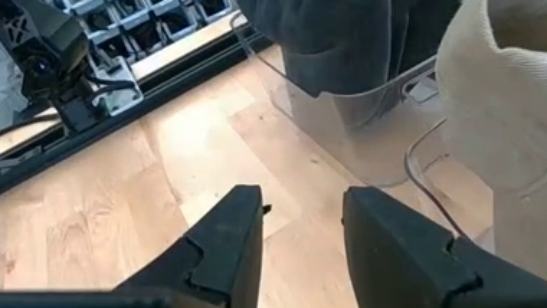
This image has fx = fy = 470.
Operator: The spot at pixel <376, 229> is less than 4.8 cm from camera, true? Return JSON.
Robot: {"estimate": false}
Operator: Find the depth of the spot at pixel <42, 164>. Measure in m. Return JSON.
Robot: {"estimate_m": 0.607}
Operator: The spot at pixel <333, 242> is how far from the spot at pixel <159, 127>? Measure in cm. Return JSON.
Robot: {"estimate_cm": 31.2}
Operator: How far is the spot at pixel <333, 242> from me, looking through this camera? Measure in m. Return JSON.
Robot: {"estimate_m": 0.383}
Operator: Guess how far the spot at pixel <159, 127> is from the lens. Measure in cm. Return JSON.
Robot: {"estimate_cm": 60.2}
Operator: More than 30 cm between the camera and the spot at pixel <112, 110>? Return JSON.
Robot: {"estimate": true}
